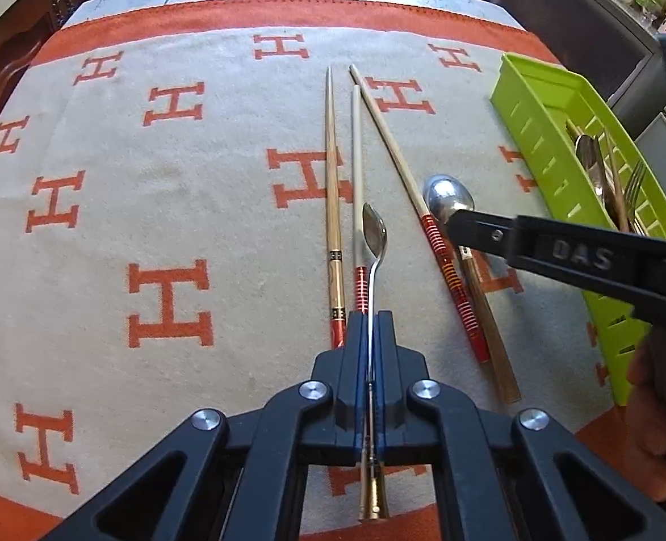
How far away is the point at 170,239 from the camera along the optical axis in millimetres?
176

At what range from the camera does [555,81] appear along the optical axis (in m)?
0.251

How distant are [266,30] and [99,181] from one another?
20.6 cm

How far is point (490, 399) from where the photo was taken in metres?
0.162

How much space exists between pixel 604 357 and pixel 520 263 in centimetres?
14.4

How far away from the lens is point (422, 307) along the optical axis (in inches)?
7.04

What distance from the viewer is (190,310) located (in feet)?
0.535

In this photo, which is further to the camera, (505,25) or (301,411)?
(505,25)

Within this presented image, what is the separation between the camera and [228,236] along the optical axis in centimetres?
18.1

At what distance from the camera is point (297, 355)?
16.2 cm

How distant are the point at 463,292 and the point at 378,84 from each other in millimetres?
178

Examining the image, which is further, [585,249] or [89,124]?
[89,124]

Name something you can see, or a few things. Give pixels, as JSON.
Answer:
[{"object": "small spoon", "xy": [375, 232]}]

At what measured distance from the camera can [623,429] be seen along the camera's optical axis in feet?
0.509

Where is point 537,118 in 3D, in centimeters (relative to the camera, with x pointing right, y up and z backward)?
(15.2, 11.0, -20.9)

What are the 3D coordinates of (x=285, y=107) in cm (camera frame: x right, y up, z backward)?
(-3.6, 11.3, -22.4)

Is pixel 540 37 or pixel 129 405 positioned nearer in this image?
pixel 129 405

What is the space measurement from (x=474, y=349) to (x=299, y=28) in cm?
30.9
